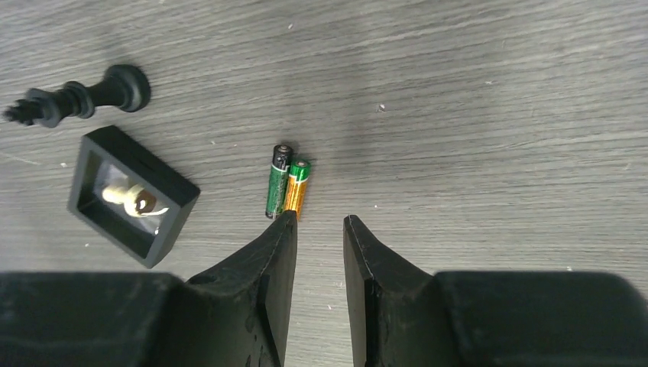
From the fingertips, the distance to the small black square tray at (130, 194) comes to 12.8cm.
